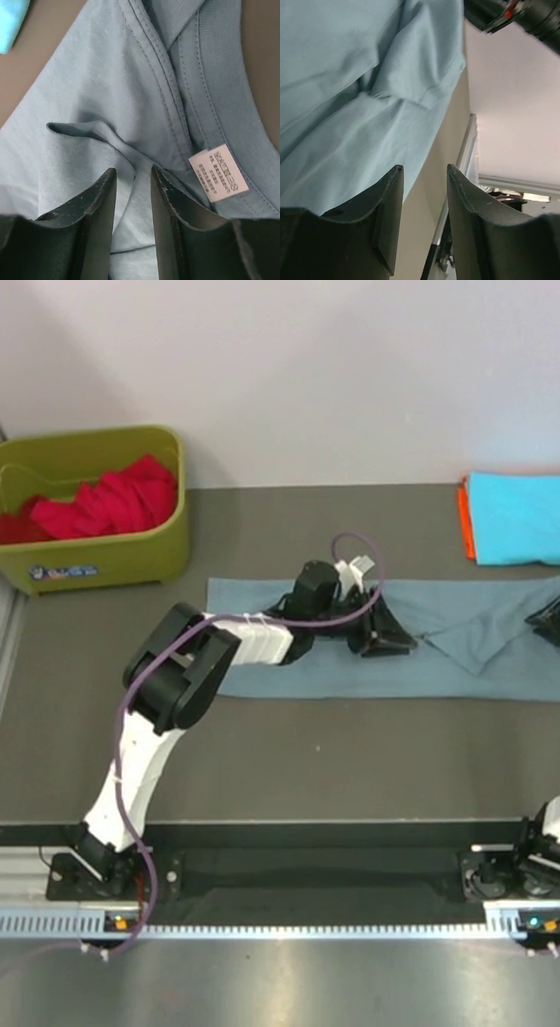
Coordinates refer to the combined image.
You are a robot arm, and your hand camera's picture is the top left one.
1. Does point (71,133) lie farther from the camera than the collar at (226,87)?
Yes
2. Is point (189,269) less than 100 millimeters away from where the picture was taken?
Yes
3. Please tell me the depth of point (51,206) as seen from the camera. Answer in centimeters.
16.6 centimeters from the camera.
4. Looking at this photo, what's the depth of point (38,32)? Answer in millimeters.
About 174 millimeters.
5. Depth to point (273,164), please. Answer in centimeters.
It's 10.8 centimeters away.
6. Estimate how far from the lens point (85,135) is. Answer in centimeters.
16.2 centimeters from the camera.
